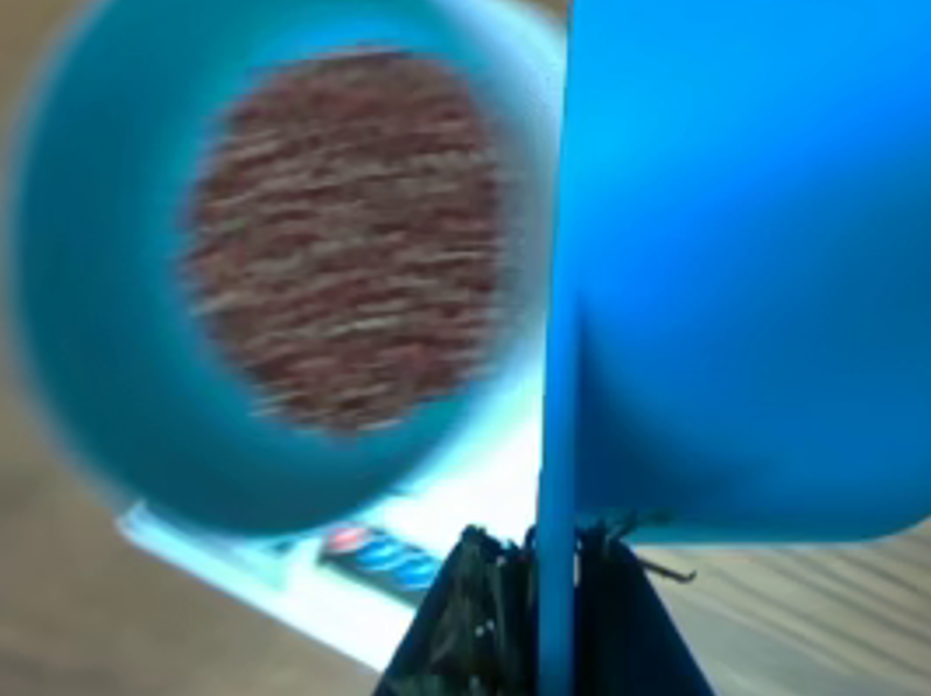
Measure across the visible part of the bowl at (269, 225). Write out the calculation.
Physical span ≈ 16.5 cm
Opposite edges: (30, 379), (509, 71)
Span in the image = √((509 − 30)² + (379 − 71)²) = 569 px
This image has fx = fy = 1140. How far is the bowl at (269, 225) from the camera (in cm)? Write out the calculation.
Distance from the camera = focal length × physical span ÷ span in the image = 1140 × 16.5 ÷ 569 = 33.1 cm
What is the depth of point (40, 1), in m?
0.463
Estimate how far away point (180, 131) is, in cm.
37.0
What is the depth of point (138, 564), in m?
0.423
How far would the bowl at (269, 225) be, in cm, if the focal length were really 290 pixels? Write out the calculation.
Distance from the camera = focal length × physical span ÷ span in the image = 290 × 16.5 ÷ 569 = 8.4 cm
